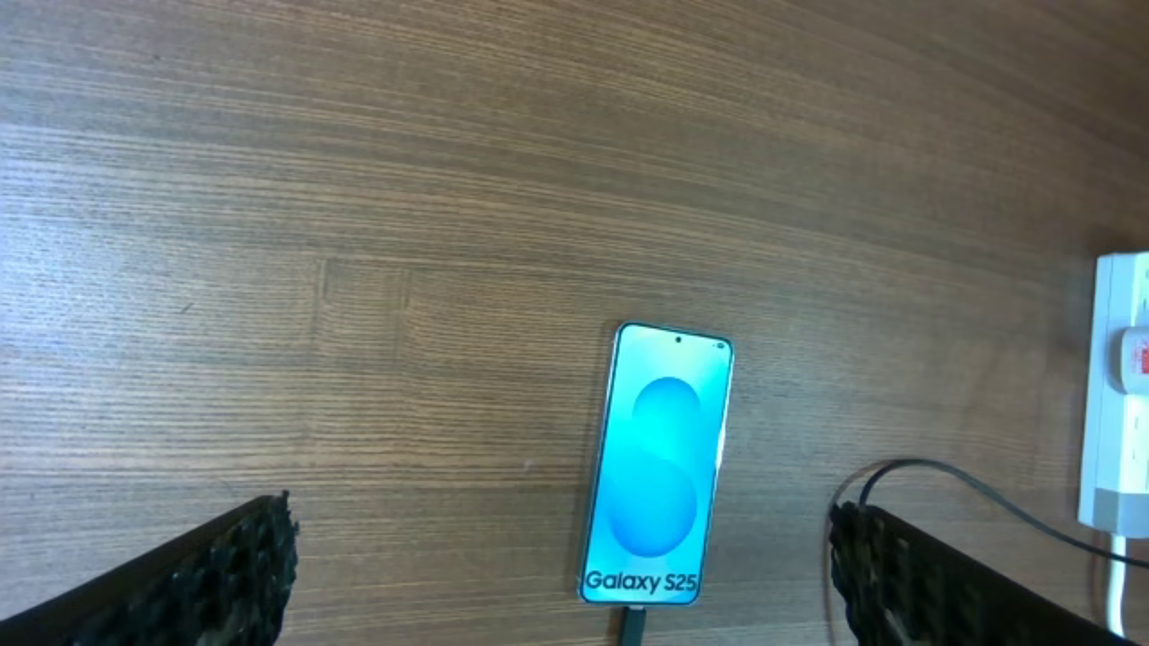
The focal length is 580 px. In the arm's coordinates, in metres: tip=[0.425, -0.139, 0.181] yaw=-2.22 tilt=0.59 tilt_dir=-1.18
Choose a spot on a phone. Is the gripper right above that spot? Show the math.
Phone: pixel (672, 366)
Going straight down, the gripper lands at: (442, 408)
Offset right in the image ≈ 0.118 m
Offset up in the image ≈ 0.020 m
Image right, in the arm's axes = (cos(yaw), sin(yaw)) = (cos(-2.22), sin(-2.22)) = (-0.605, -0.797)
Image up, in the arm's axes = (-sin(yaw), cos(yaw)) = (0.797, -0.605)
Move = offset right × image right + offset up × image up = 0.118 × (-0.605, -0.797) + 0.020 × (0.797, -0.605) = (-0.055, -0.106) m
Goal = tip + move = (0.425, -0.139) + (-0.055, -0.106) = (0.370, -0.245) m
Length of the move = √((-0.055)² + (-0.106)²) = 0.119 m
Lined up (within 0.02 m)? 0.119 ≥ 0.02, so no
